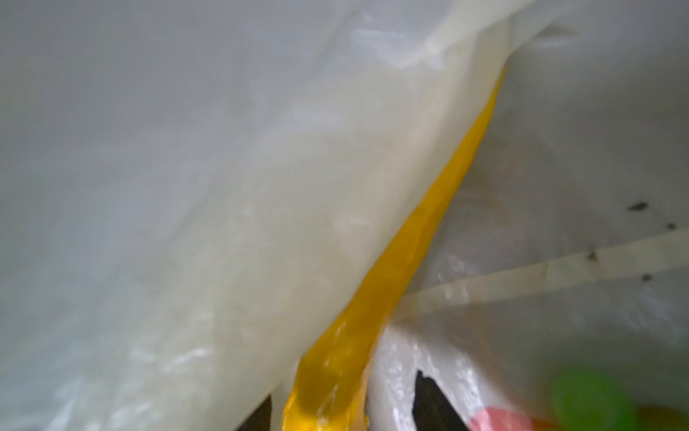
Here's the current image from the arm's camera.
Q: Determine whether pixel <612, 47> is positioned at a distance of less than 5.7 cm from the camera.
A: Nope
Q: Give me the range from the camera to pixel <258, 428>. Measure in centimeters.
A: 7.8 cm
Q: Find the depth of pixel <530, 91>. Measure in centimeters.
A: 9.7 cm
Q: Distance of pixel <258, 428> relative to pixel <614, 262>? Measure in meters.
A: 0.104 m
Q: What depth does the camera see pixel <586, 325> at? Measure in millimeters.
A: 97 mm
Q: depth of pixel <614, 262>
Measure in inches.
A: 3.7 in
